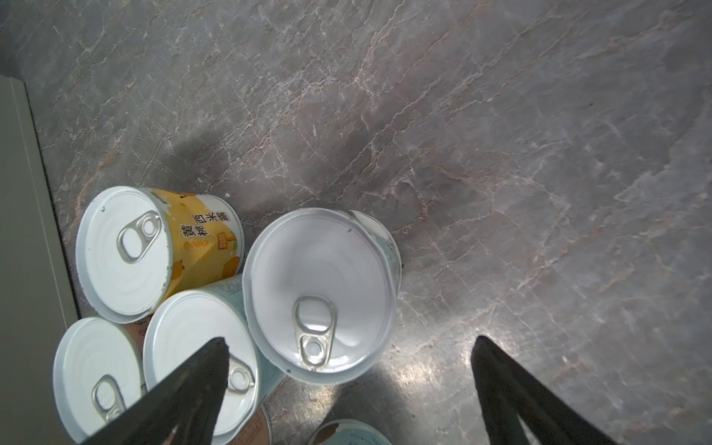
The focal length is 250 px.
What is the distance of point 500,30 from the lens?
0.15 metres

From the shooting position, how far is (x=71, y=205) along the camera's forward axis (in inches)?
9.76

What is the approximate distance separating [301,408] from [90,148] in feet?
0.97

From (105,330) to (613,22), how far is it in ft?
1.11

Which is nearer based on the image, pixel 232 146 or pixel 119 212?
pixel 119 212

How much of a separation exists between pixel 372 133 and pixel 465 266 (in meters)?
0.10

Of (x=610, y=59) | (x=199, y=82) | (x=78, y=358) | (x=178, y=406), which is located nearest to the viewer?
(x=178, y=406)

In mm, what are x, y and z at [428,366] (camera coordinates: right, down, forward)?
(50, 92, 159)

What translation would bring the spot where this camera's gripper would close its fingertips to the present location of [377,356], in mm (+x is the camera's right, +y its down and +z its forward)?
(14, 12, 21)

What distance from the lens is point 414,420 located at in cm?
16.1

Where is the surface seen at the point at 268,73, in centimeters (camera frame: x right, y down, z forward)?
(-6.2, -10.0, 19.1)

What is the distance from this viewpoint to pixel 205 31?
0.679 ft

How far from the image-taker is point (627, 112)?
0.14 meters

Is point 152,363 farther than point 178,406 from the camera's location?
Yes

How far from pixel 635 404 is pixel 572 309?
0.05m

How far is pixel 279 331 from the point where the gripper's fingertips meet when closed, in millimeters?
44

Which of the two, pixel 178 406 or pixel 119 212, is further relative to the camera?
pixel 119 212

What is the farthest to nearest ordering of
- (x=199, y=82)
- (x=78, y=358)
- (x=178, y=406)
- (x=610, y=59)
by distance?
(x=199, y=82) > (x=78, y=358) > (x=610, y=59) > (x=178, y=406)

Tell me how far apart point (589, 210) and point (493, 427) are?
0.12 metres

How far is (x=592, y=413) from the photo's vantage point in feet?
0.45

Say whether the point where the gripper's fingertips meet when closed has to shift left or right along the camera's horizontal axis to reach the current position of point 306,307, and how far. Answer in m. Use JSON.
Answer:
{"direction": "left", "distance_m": 0.020}

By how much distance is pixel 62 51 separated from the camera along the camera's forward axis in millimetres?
253

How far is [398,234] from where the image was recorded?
165mm

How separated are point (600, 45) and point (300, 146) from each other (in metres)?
0.19

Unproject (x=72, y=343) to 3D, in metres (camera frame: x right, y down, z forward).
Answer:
(-0.178, 0.079, 0.159)

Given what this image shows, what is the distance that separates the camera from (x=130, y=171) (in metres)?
0.23

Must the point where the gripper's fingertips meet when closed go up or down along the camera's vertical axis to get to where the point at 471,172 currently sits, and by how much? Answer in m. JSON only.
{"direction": "up", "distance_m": 0.074}
